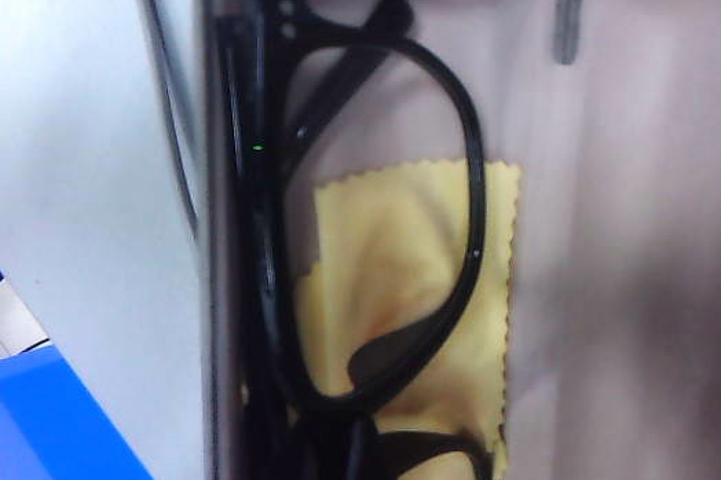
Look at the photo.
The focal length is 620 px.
**The yellow cloth at (x=392, y=224) doesn't move. Which way, right or left, does the case at (x=652, y=88) need to travel in the image to reach it?
A) left B) right**
A)

**Image-space vertical direction of the yellow cloth at (x=392, y=224) relative to the case at (x=652, y=88): up or down?
A) down B) up**
A)

